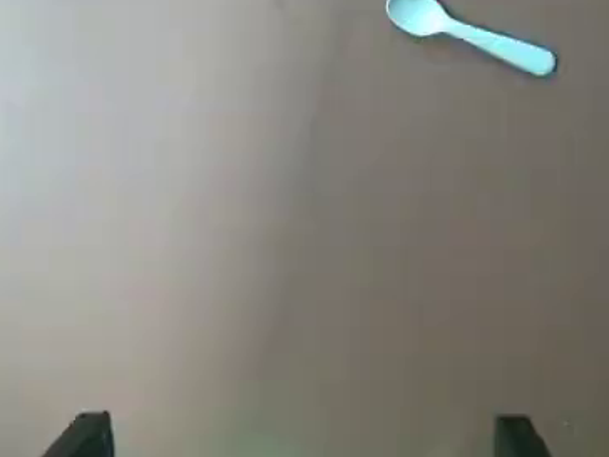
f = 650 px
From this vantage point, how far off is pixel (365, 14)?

542 millimeters.

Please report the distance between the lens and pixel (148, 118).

572 millimeters.

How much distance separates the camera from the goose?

Not in the image.

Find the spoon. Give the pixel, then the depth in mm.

(469, 35), 545 millimeters

